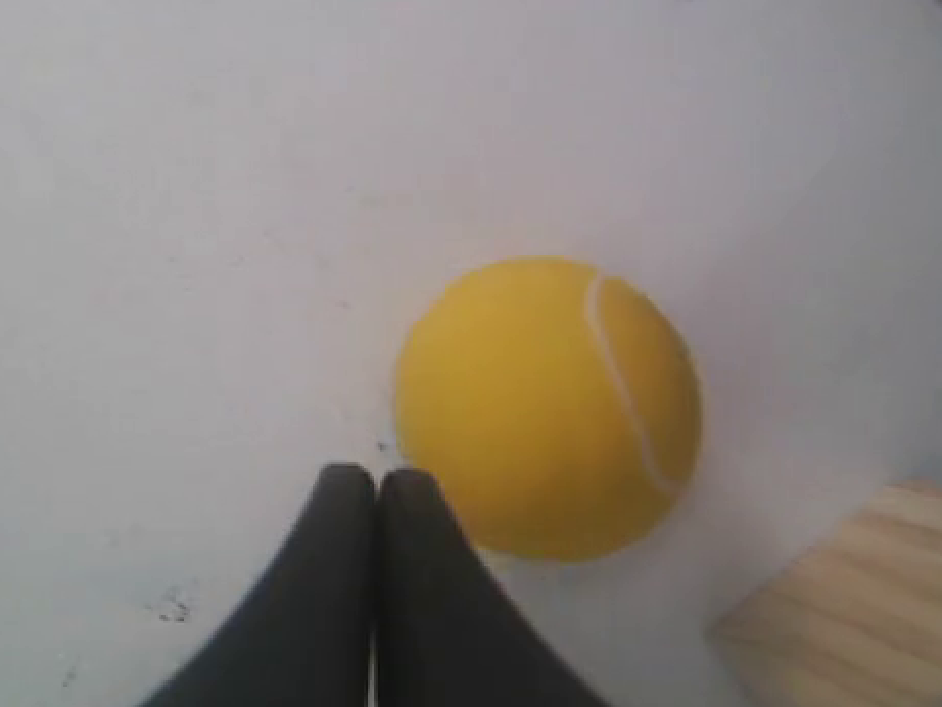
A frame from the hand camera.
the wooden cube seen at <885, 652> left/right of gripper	Right
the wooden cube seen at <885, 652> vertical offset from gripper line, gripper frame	Down by 0.056 m
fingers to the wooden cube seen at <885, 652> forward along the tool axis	0.047 m
